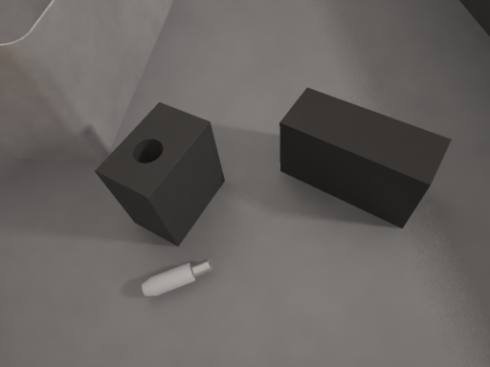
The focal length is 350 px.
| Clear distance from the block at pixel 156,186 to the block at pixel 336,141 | 2 in |
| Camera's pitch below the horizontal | 57° |
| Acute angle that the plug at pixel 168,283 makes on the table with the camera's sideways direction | 20° |
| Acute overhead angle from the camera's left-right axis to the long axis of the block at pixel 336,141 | 34° |
